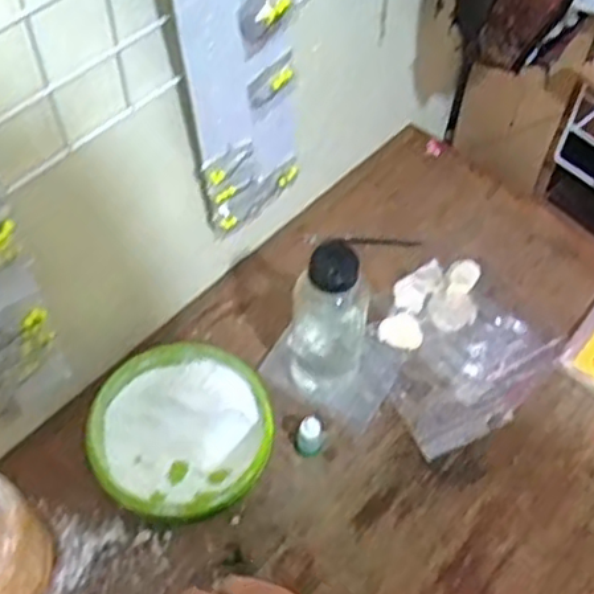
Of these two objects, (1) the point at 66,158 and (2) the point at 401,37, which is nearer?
(1) the point at 66,158

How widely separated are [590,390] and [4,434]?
539mm

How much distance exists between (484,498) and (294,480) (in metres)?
0.175

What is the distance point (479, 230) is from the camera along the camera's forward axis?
2.956ft

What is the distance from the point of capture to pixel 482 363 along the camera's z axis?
791mm

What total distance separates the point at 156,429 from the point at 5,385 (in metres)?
0.151

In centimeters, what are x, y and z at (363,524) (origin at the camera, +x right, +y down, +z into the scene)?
(5.9, 20.5, 71.9)

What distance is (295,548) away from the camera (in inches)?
27.64

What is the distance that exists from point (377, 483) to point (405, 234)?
287mm

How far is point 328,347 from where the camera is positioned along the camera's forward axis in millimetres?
738

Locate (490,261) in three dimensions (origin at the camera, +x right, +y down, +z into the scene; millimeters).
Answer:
(211, -39, 881)

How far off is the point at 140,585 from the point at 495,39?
0.574 m

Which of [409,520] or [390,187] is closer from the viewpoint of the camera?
[409,520]

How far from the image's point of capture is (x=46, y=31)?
49.3 cm

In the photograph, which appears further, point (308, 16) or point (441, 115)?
point (441, 115)

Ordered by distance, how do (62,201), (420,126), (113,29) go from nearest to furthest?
(113,29) < (62,201) < (420,126)

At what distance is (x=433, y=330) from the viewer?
2.688 ft

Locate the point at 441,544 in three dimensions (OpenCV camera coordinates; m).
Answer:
(0.129, 0.221, 0.712)

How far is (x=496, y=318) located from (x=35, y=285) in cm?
46.2

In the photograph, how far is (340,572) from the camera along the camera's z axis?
2.281ft

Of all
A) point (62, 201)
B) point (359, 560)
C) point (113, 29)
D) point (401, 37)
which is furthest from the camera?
point (401, 37)

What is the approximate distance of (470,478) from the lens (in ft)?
2.443

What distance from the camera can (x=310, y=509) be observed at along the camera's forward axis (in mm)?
722
